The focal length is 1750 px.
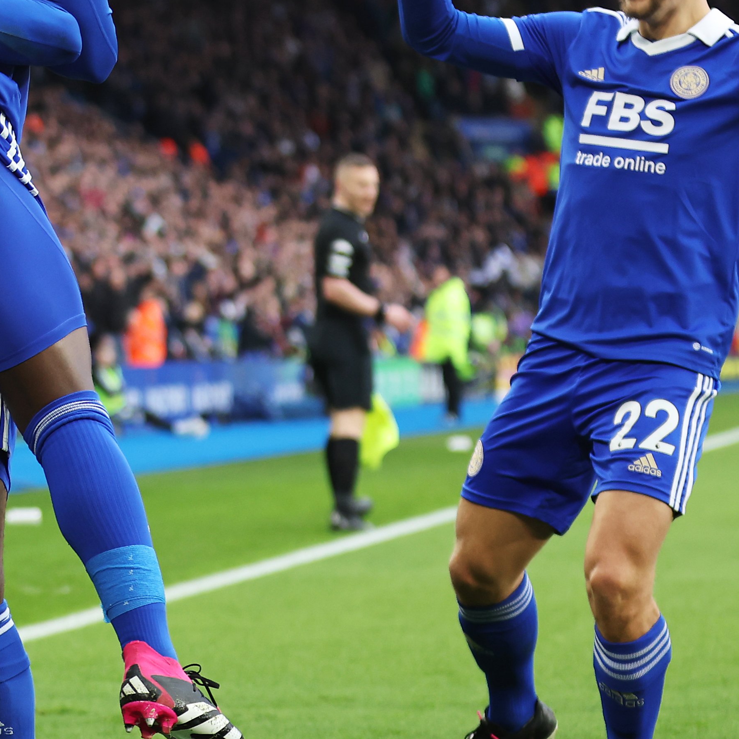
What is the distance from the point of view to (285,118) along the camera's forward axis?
3397 centimetres

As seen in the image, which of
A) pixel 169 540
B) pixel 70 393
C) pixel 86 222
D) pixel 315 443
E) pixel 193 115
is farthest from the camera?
pixel 193 115

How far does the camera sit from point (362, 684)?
6068 mm

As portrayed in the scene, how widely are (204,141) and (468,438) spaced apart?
14337 mm

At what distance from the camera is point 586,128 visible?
4345mm

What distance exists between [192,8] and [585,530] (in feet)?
82.7

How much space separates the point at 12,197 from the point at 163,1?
31576 mm

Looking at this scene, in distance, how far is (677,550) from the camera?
9.79 m

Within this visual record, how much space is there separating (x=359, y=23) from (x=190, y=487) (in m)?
26.9

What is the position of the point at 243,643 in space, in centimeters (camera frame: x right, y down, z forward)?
(-49, 107, 685)

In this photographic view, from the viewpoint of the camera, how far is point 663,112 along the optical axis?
424 centimetres

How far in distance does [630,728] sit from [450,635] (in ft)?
10.0

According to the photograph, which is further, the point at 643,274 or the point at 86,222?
the point at 86,222

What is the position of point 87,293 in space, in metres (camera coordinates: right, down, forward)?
(-3.33, -0.89, 20.58)

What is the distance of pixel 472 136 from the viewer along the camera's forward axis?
128ft

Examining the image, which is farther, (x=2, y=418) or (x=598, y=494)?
(x=598, y=494)

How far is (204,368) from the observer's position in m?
20.4

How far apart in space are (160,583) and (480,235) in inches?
1271

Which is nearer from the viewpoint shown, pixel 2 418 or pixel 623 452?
pixel 2 418

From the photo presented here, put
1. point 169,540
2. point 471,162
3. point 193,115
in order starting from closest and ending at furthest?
1. point 169,540
2. point 193,115
3. point 471,162

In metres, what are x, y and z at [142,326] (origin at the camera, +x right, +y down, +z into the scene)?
(-2.69, -0.51, 20.72)

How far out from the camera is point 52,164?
83.6 feet

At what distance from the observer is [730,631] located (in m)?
7.14
